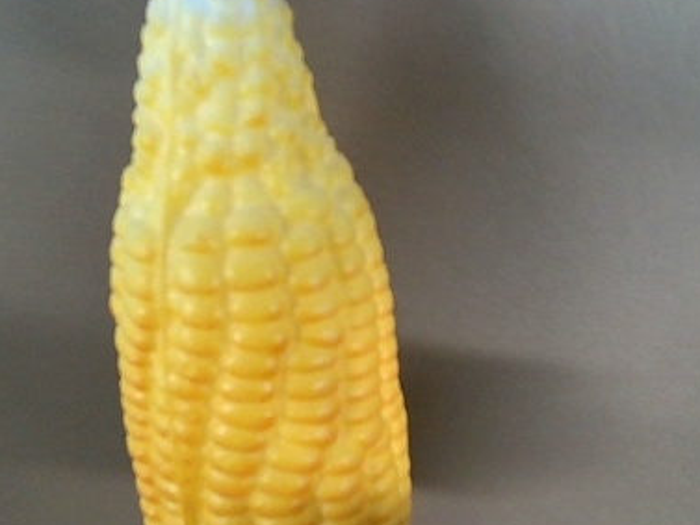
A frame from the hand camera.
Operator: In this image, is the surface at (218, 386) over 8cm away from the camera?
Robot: yes
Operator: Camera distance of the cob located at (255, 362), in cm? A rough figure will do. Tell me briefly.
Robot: 10cm, roughly.
